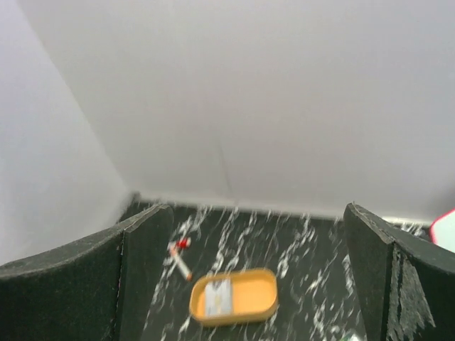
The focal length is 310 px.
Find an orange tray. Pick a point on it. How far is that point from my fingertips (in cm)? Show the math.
Where the fingertips would meet: pixel (255, 210), depth ≈ 14.9 cm
Orange tray: pixel (253, 284), depth ≈ 71.7 cm
Forward = object depth - fingertip depth = 71.7 - 14.9 = 56.8 cm
Right of the fingertips ≈ -3.6 cm
Down from the fingertips ≈ 24.1 cm
Straight-line distance = √(forward² + right² + down²) = √(56.8² + (-3.6)² + 24.1²) = 61.8 cm
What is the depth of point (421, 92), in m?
0.610
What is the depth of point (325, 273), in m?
0.720
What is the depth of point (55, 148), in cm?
80.7
